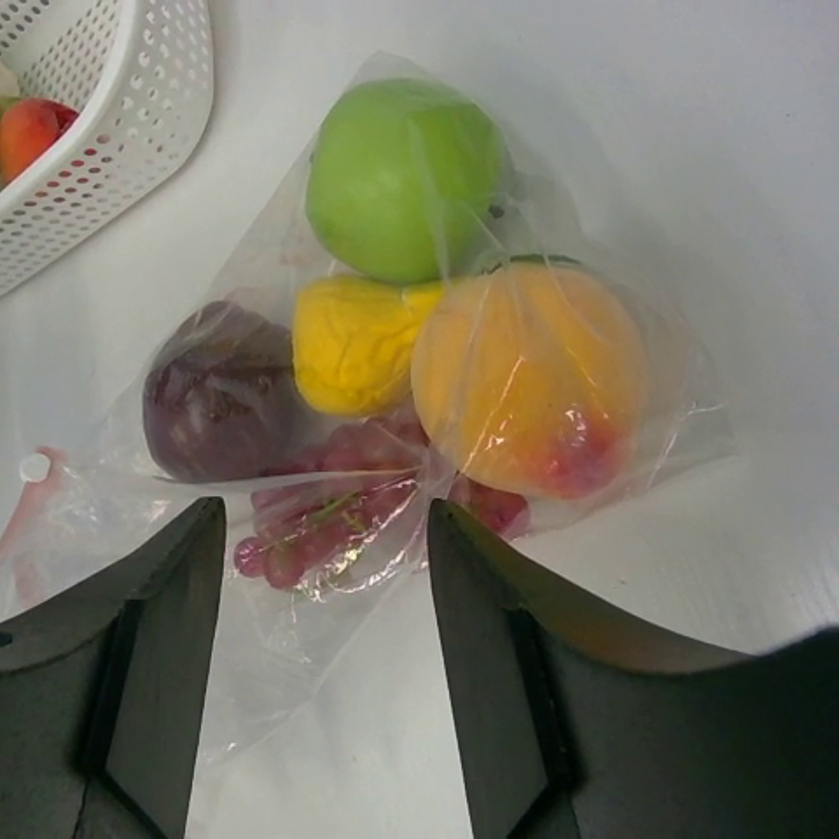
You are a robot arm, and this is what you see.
(1) Scanning the image from left to right, would you reach the peach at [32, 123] before or after the gripper?
Solution: before
(2) Filling the blank in 'the peach is to the ___ of the green apple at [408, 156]', which word makes it true, left or right?
Solution: left
(3) With two side-by-side cameras at this spot, which would have the smaller pixel offset between views: the peach or the green apple?
Solution: the peach
(4) If this photo were converted to a disparity image with closer points shown lighter, which would be lighter, the peach or the green apple?
Solution: the green apple
